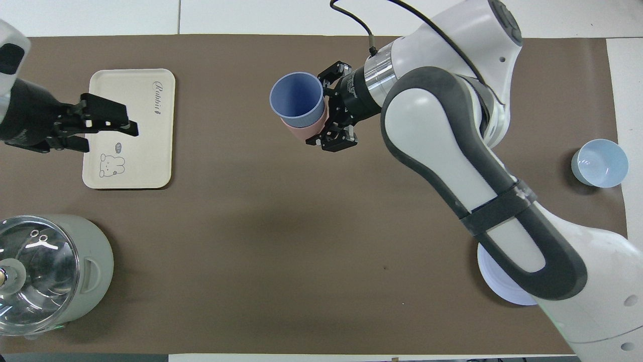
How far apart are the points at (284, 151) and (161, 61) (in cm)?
39.6
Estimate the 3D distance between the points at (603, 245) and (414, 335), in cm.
59.2
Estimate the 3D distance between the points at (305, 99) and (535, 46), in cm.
69.2
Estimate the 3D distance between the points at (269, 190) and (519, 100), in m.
0.678
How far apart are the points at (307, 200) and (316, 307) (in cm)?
25.6
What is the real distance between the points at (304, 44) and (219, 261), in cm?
59.3
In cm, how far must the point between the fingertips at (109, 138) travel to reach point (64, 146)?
5.7
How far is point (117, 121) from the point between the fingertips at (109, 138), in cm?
9.2
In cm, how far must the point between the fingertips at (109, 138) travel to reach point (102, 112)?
10.7
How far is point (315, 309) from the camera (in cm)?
82.2
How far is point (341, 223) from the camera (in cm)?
84.6
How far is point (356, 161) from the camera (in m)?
0.869
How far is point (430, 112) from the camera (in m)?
0.326
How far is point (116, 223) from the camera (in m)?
0.845
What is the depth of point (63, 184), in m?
0.855
